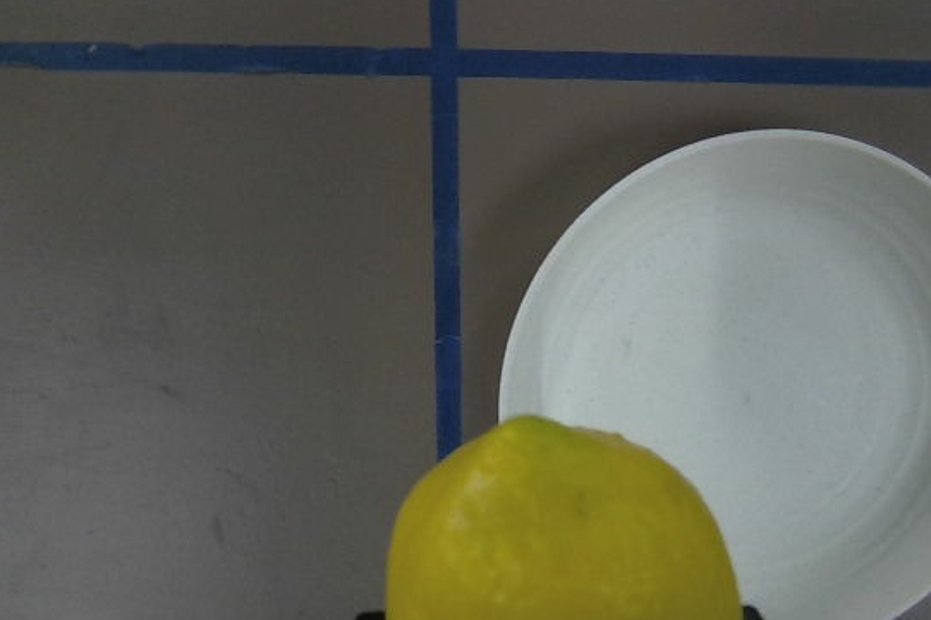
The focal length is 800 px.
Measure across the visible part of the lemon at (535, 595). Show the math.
True size ~ 6.1 cm
Edge pixels: (387, 595), (737, 595)
Size in pixels = 737 - 387 = 350 px
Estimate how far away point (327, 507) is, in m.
0.322
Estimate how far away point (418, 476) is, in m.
0.322
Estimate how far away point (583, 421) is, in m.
0.315
